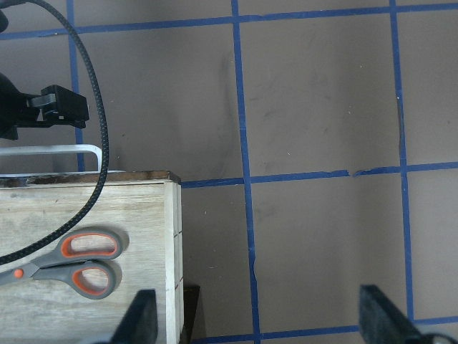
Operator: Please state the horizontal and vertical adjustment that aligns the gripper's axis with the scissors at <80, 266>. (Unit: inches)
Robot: Go 7.1 inches to the left and 2.7 inches down.
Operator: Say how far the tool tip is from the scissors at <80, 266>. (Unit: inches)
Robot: It measures 11.0 inches.
